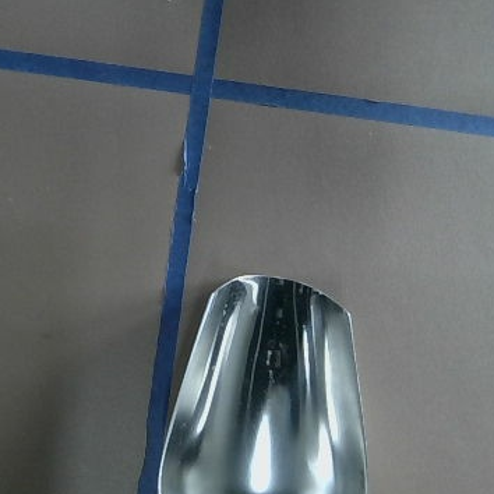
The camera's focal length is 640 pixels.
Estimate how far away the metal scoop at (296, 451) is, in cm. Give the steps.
Actual size ≈ 9.8 cm
Endpoints: (171, 421), (366, 468)
Size in pixels = √((366 − 171)² + (468 − 421)²) = 201 px
Distance = focal length × actual size ÷ size in pixels = 640 × 9.8 ÷ 201 = 31.2 cm
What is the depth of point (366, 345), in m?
0.337
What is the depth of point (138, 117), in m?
0.331
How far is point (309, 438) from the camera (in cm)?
31.6
